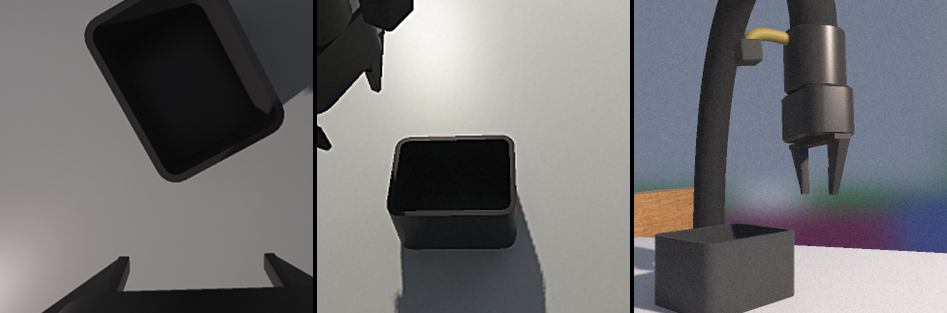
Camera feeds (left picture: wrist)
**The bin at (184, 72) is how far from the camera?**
The bin at (184, 72) appears at a camera distance of 23.2 cm.

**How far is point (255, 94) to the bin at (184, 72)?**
The bin at (184, 72) lies at a distance from point (255, 94) of about 7.0 cm.

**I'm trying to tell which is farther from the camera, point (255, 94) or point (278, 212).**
Of the pair point (255, 94) and point (278, 212), the one farther out is point (278, 212).

